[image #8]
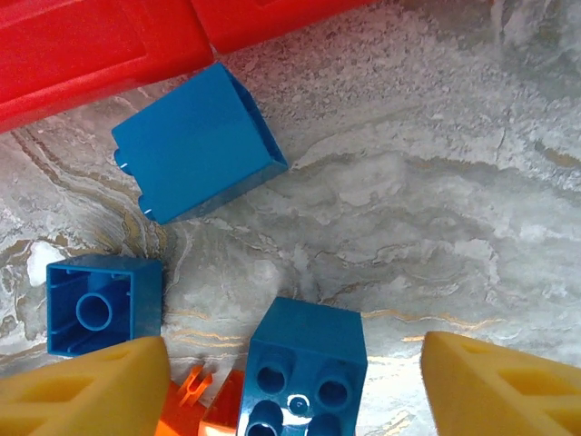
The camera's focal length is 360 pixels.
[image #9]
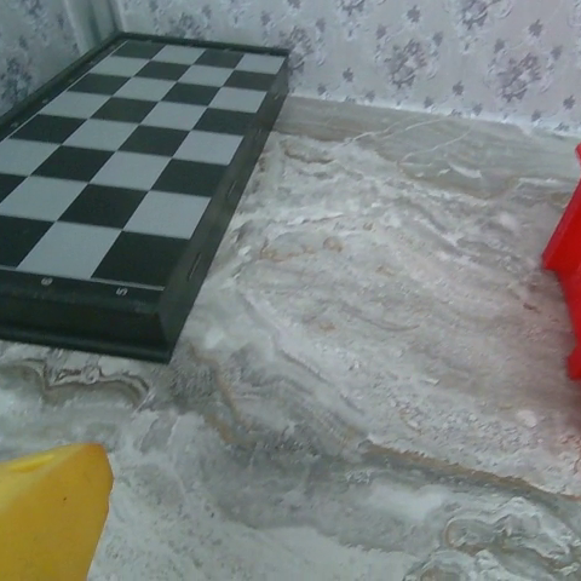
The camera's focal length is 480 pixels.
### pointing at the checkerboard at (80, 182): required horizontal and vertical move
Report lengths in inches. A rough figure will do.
Left: 7 inches; up: 0 inches

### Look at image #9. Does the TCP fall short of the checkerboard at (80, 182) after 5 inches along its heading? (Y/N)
Y

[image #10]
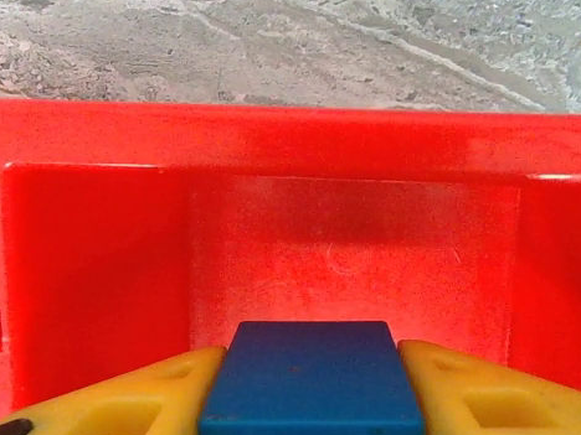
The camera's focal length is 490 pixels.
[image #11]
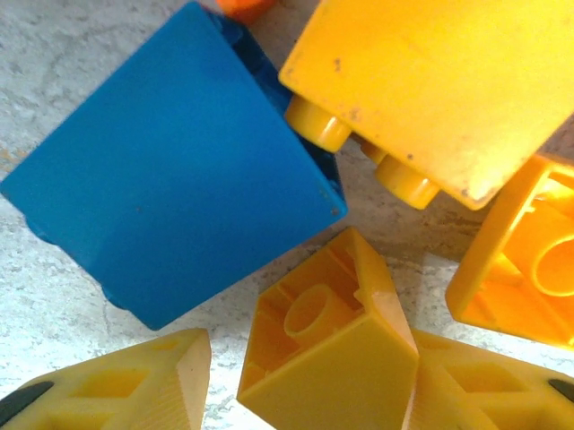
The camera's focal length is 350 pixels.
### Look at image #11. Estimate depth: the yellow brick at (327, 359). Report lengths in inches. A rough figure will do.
About 2 inches

